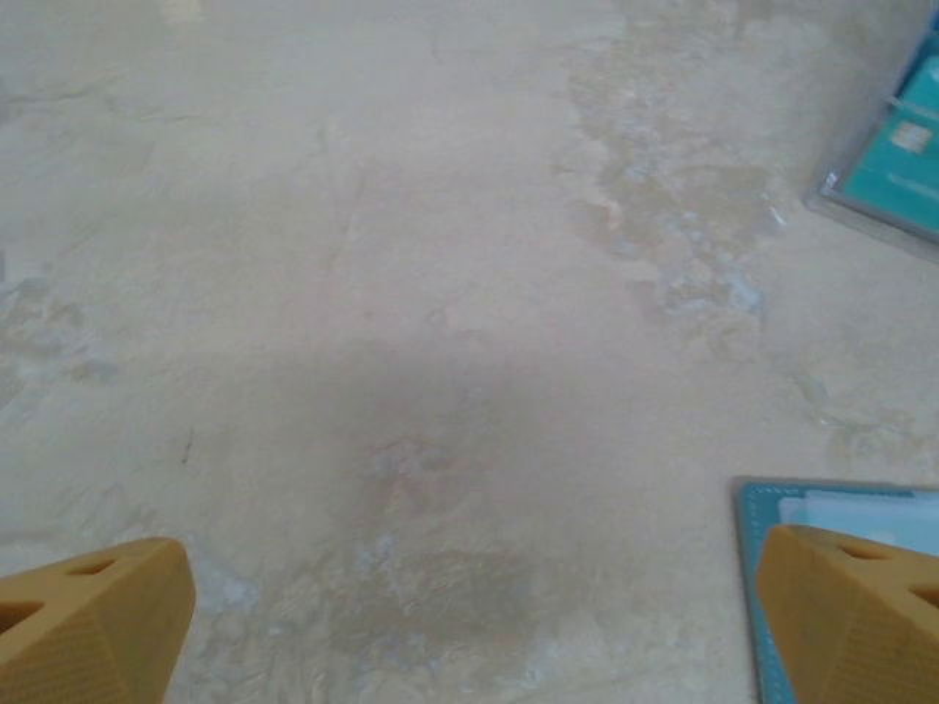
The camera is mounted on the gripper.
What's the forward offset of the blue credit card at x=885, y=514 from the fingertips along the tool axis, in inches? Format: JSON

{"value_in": 3.1}

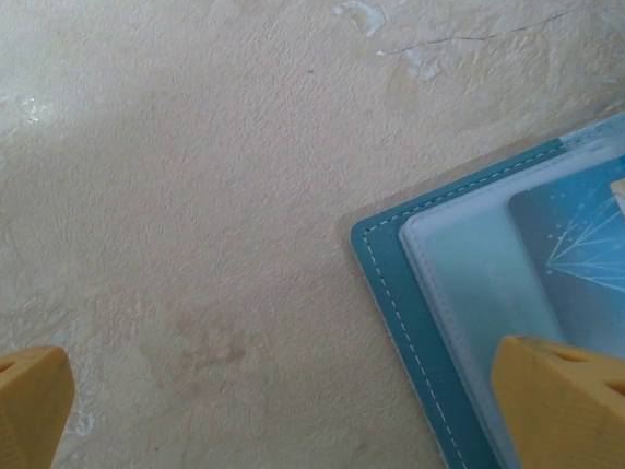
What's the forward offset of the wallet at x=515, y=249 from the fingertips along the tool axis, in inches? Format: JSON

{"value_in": 0.8}

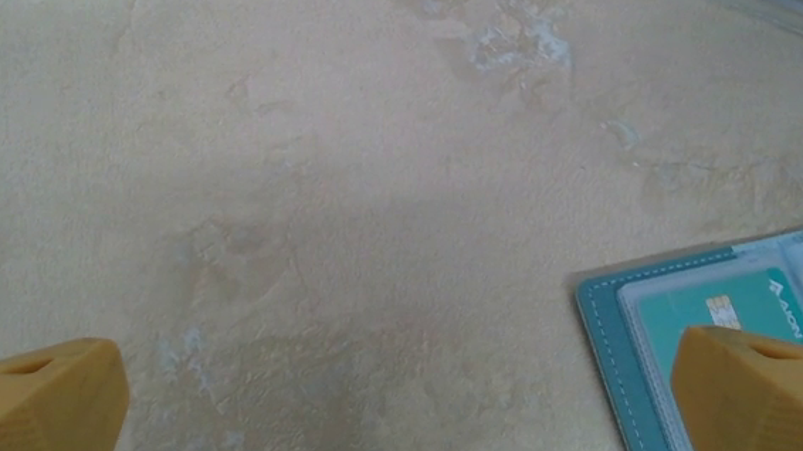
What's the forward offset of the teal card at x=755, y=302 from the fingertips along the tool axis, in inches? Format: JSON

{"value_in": 2.8}

